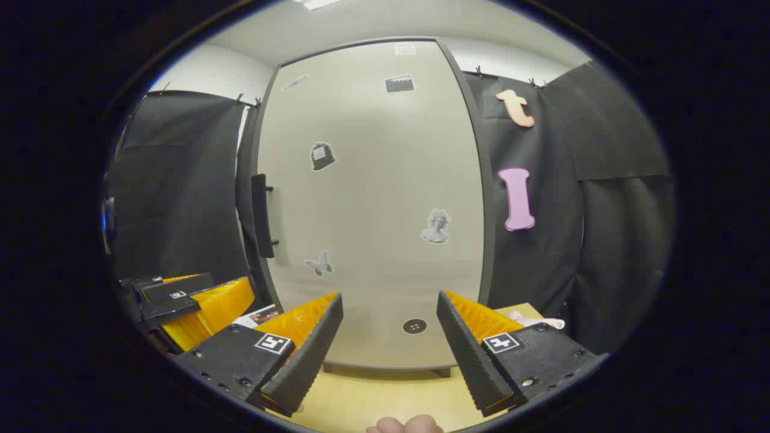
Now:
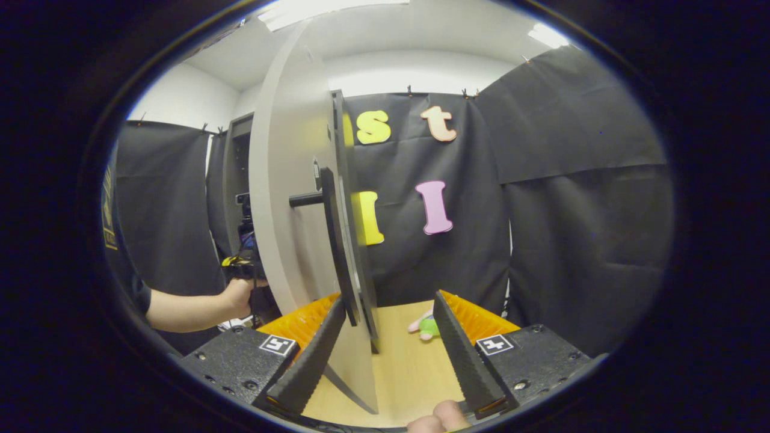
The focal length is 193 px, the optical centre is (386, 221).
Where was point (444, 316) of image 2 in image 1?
on the gripper
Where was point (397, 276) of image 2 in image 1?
hidden
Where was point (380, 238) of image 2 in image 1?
hidden
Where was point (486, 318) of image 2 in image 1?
on the gripper
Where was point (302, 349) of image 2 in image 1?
on the gripper
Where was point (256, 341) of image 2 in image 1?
on the gripper
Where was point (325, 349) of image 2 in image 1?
on the gripper
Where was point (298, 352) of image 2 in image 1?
on the gripper
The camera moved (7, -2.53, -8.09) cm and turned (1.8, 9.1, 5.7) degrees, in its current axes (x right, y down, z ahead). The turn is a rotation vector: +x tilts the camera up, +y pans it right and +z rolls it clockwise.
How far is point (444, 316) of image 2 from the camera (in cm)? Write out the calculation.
Match in image 1: it moves with the camera, so can't triangulate
Depth by eye ≈ 10.9 cm
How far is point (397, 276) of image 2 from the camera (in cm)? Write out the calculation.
Match in image 1: hidden, so can't triangulate
Depth by eye ≈ 76.6 cm
